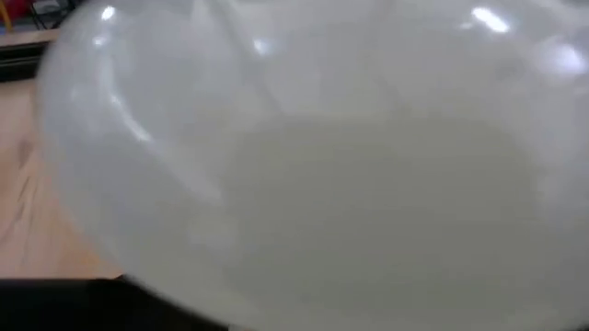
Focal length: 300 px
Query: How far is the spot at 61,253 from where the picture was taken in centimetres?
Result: 21.1
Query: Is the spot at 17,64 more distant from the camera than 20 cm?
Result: yes
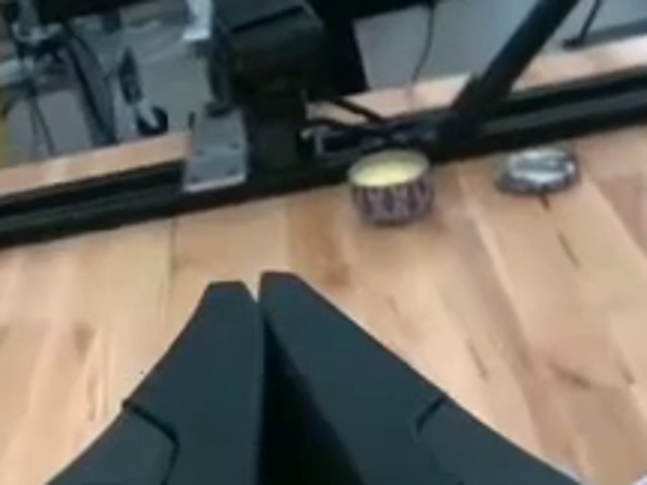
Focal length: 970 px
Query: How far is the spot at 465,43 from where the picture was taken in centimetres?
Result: 109.4
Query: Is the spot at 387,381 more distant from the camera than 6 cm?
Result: yes
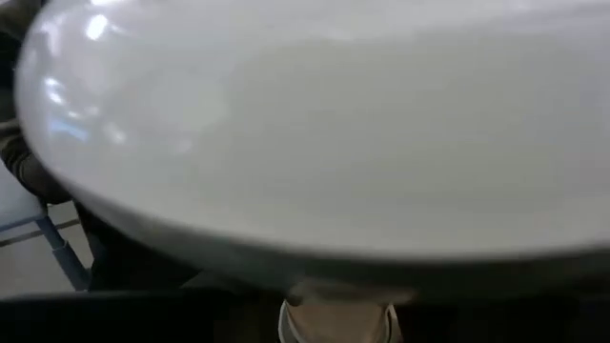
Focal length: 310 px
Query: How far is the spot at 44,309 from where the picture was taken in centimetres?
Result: 3.4
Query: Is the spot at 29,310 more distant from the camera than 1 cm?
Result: yes
